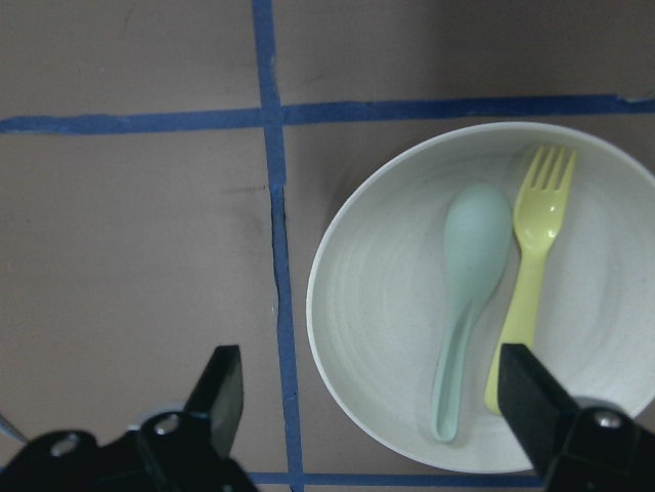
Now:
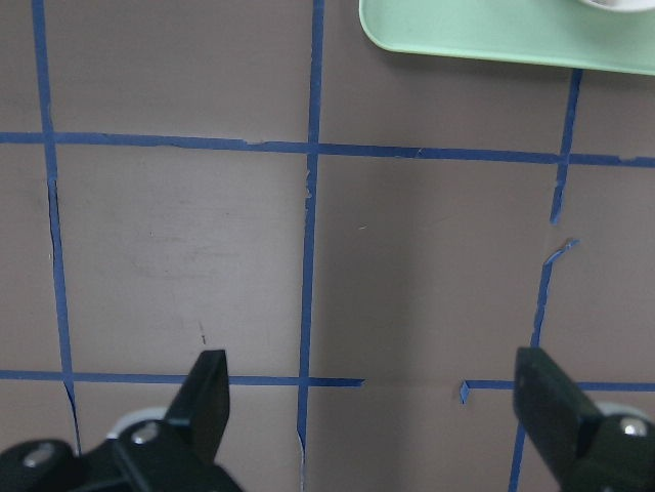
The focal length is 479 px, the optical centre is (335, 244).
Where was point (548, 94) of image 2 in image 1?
out of view
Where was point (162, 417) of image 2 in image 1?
on the gripper
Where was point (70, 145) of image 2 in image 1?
[308, 125]
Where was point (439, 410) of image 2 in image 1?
out of view
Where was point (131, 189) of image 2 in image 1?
[408, 193]
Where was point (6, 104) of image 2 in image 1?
[201, 61]
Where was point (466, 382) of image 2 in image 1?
out of view
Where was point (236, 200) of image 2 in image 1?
[591, 201]
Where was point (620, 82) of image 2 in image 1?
out of view
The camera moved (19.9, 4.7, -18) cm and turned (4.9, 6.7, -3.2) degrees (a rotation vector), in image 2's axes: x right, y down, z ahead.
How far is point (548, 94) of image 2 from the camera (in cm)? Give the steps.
In image 1: out of view, so can't triangulate
Depth ≈ 44.0 cm
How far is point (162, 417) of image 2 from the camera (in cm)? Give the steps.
In image 1: it moves with the camera, so can't triangulate
Depth ≈ 11.0 cm
